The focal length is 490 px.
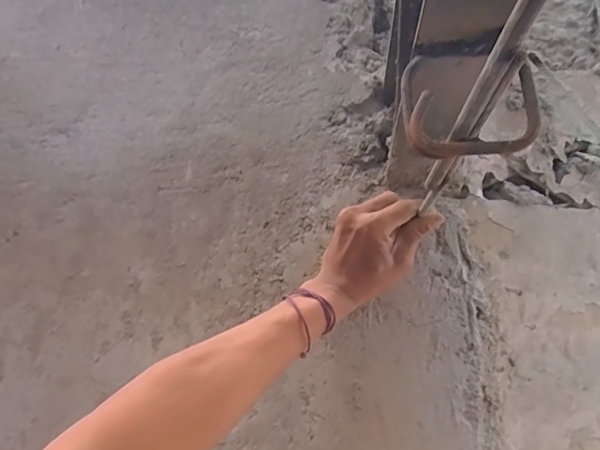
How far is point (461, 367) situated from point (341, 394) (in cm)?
11.7

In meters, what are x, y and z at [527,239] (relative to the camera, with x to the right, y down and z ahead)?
(0.245, 0.016, 0.526)

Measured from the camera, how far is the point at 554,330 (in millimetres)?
504

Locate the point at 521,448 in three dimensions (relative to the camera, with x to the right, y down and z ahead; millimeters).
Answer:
(206, 208, 454)

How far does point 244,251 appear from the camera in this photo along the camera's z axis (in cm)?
51.8

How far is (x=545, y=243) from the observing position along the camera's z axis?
0.53 metres

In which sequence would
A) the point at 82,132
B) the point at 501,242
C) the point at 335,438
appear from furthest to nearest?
1. the point at 82,132
2. the point at 501,242
3. the point at 335,438

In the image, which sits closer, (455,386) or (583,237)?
(455,386)

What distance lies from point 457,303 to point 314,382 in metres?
0.16

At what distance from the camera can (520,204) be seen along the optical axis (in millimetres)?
536

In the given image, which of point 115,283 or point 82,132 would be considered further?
point 82,132

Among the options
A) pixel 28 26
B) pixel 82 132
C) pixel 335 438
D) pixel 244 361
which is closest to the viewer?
pixel 244 361

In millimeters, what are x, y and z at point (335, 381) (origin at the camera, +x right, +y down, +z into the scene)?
(34, 151, 469)

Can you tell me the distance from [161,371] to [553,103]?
0.54m

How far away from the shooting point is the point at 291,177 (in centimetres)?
54.0

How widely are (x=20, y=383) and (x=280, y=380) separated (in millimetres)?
266

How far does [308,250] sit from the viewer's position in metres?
0.51

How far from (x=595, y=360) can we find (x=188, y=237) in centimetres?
44.5

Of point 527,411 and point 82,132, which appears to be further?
point 82,132

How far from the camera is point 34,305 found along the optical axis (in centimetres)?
52.2

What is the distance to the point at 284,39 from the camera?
593mm

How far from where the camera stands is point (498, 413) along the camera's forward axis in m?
0.46

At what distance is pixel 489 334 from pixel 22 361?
47.3 centimetres
